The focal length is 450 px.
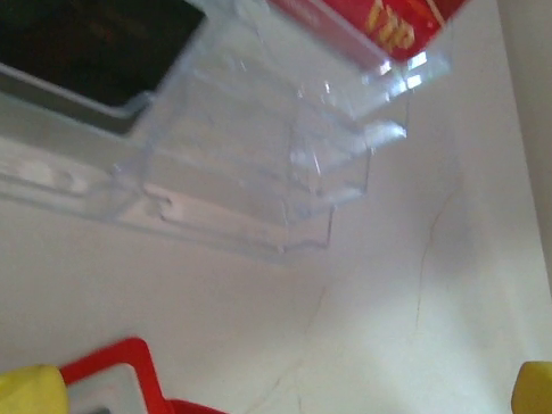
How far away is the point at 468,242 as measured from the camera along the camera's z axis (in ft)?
1.30

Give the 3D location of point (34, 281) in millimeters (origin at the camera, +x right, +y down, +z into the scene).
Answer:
(-84, 26, 155)

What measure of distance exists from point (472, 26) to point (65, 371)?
51.2cm

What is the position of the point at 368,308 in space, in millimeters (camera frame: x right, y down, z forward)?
(58, 65, 281)

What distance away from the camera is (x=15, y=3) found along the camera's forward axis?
4.75 inches

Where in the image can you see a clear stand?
(258, 141)

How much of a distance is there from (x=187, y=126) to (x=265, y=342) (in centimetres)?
11.1

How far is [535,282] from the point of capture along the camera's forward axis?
0.50 metres

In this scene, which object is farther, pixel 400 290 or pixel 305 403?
pixel 400 290

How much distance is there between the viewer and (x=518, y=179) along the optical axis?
0.52 metres

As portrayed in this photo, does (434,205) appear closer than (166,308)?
No

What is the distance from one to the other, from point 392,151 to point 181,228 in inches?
7.48

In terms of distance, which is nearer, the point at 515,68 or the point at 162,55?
the point at 162,55

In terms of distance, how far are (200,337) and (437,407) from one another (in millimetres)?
215

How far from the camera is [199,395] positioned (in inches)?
7.54

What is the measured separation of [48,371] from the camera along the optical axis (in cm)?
8.9

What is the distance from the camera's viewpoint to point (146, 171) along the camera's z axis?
19.2 centimetres

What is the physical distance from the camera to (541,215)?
607mm
